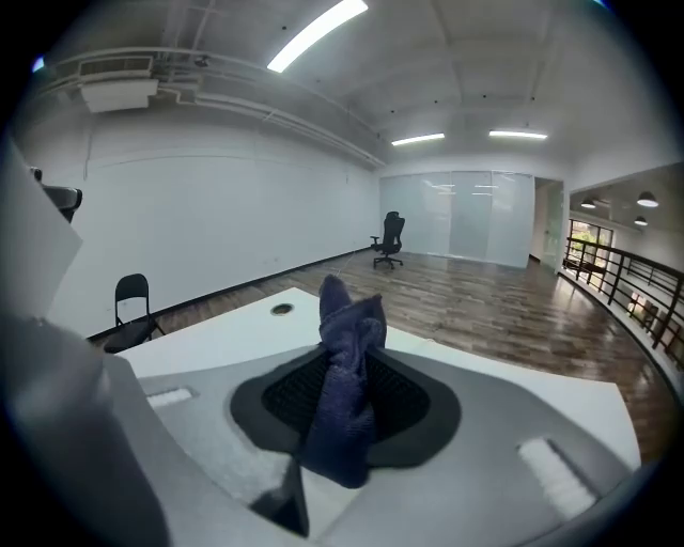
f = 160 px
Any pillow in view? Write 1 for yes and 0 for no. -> 0
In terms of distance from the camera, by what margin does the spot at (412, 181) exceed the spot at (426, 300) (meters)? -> 2.0
